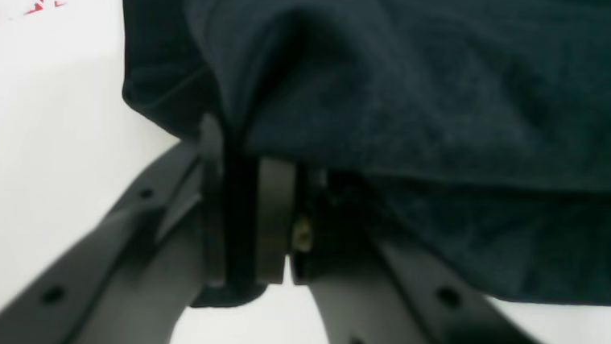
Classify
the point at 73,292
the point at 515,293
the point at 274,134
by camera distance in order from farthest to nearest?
the point at 515,293 > the point at 274,134 > the point at 73,292

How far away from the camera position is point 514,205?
0.168 metres

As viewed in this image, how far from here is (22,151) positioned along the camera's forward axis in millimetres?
209

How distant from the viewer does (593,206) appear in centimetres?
16.6

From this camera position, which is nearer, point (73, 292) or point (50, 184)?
point (73, 292)

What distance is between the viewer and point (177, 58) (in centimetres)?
18.8

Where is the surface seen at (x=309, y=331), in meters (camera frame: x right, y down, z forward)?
(0.001, 0.068, 0.191)

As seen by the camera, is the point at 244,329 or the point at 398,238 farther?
the point at 244,329

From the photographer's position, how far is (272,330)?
193 millimetres

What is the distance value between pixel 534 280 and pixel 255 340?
0.370 ft

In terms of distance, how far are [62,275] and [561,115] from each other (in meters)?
0.152

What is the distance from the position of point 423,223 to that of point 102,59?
6.33 inches

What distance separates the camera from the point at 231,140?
92 millimetres

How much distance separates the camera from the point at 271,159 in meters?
0.091

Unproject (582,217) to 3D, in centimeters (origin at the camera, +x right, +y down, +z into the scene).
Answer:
(9.7, 1.6, 16.7)

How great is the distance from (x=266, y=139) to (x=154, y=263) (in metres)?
0.034

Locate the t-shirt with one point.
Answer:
(458, 81)

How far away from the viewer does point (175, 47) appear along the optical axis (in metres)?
0.188
